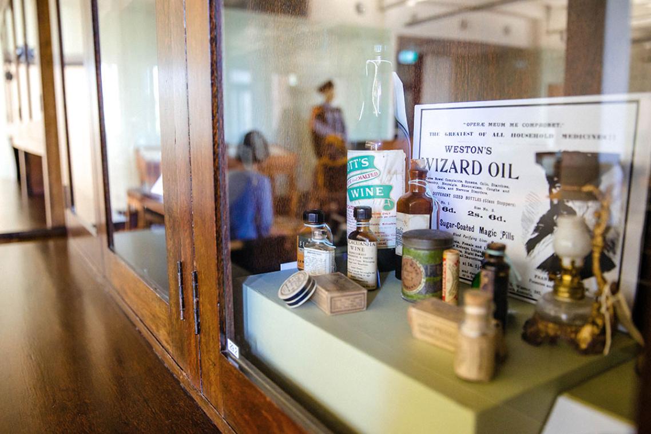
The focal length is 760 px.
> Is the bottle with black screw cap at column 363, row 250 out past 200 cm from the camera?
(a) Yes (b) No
(b)
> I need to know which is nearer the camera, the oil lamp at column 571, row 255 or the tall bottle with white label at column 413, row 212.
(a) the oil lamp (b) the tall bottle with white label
(a)
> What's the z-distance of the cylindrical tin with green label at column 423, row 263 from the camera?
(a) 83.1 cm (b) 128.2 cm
(a)
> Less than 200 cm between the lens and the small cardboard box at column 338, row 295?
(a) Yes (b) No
(a)
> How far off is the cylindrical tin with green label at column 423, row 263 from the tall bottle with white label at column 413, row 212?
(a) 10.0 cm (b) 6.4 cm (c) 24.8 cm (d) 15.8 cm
(a)
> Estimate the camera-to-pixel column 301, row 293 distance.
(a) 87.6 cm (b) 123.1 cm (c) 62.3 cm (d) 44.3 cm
(a)
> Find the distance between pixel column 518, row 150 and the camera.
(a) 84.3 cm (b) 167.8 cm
(a)
